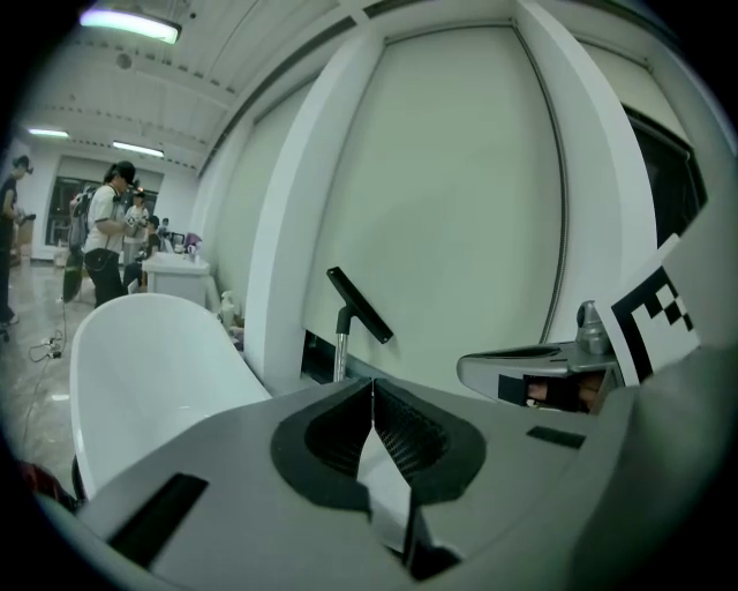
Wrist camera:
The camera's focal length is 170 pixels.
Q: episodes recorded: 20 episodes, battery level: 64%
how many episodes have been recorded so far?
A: 20 episodes have been recorded.
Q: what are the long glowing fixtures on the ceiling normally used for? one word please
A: lighting
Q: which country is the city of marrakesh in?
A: morocco
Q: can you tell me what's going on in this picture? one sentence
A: a wide fisheye view past a grey gripper shows a bright room with a white chair, tall covered windows and a few people standing off to the left.
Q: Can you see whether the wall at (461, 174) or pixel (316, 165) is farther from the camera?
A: Pixel (316, 165).
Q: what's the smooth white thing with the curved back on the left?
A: it's a white chair.
